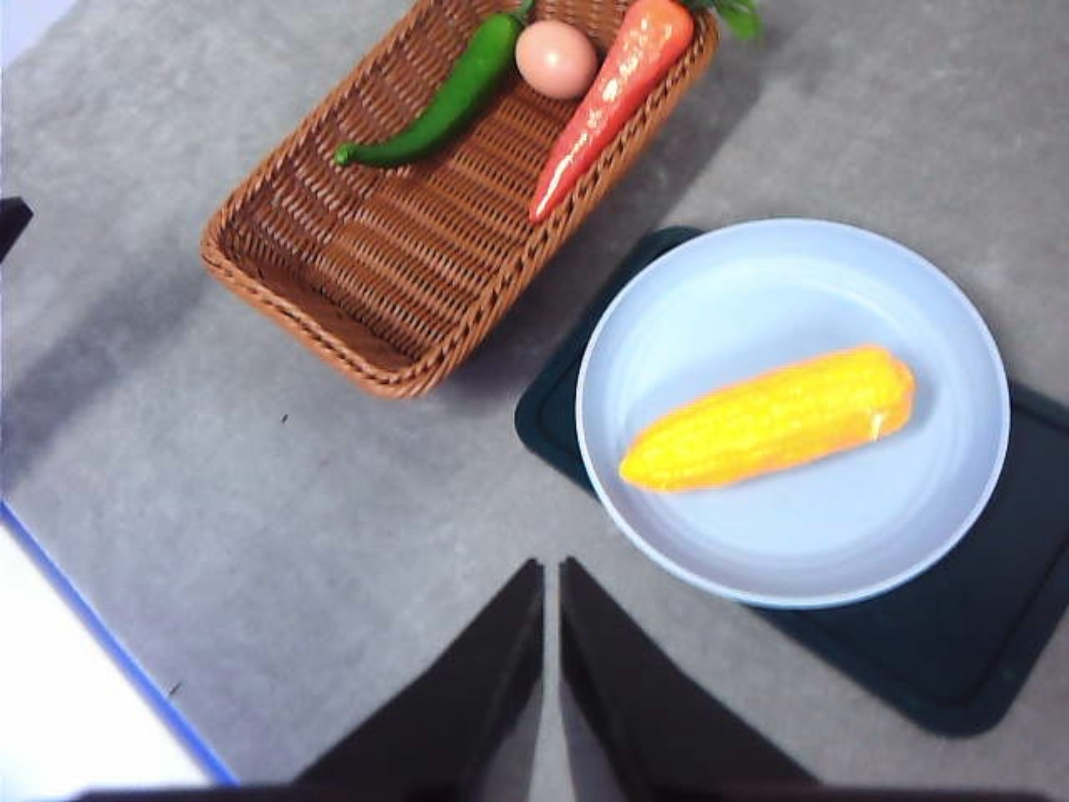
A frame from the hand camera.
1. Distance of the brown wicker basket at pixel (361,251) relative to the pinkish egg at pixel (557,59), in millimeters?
About 169mm.
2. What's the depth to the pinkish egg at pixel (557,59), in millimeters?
About 461mm.
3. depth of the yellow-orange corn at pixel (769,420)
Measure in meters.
About 0.34m.
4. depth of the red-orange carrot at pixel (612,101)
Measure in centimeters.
About 42cm.
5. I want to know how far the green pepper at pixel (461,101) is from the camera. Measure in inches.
About 19in.
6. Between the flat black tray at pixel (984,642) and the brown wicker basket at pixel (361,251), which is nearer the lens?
The flat black tray.
